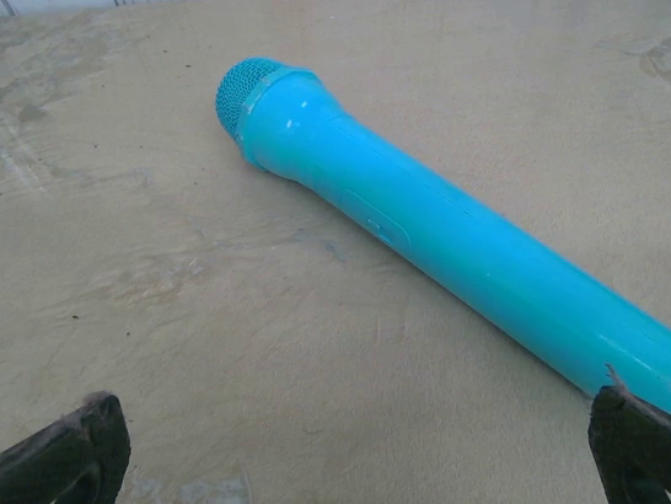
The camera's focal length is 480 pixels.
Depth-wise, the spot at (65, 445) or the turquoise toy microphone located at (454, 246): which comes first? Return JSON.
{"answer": "spot at (65, 445)"}

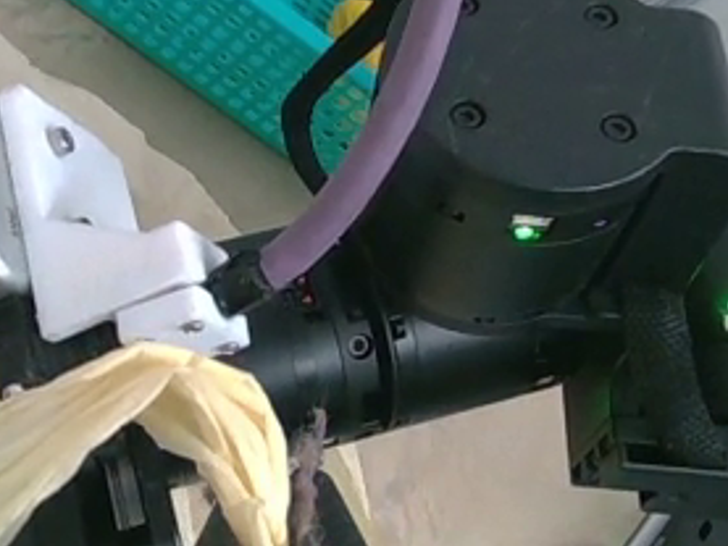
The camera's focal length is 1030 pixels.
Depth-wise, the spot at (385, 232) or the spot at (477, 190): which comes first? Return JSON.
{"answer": "spot at (477, 190)"}

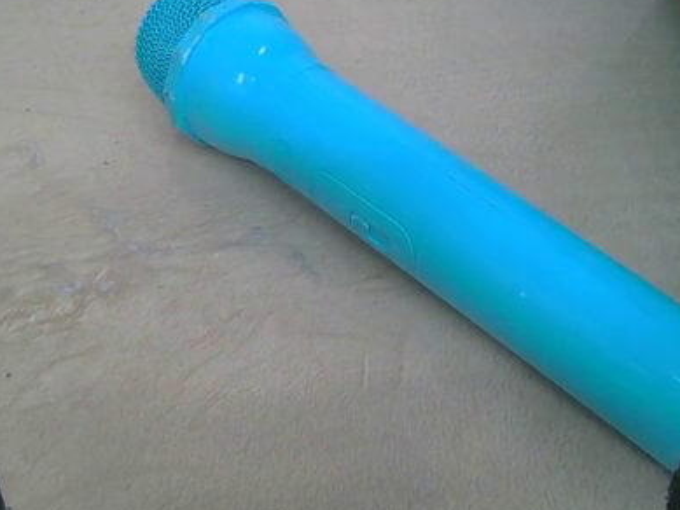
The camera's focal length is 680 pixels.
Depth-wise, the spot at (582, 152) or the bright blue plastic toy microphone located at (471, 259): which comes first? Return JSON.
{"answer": "bright blue plastic toy microphone located at (471, 259)"}

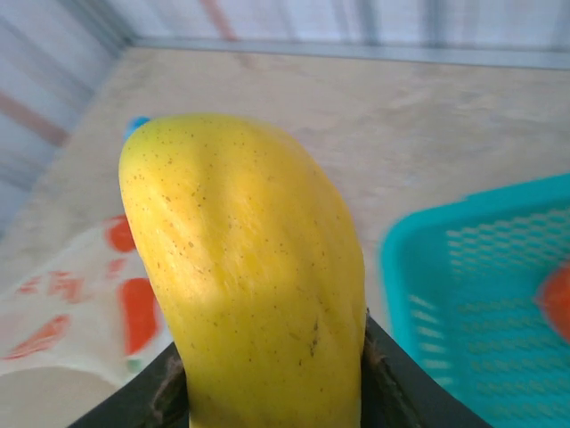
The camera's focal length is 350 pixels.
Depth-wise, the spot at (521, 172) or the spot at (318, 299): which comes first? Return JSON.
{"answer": "spot at (318, 299)"}

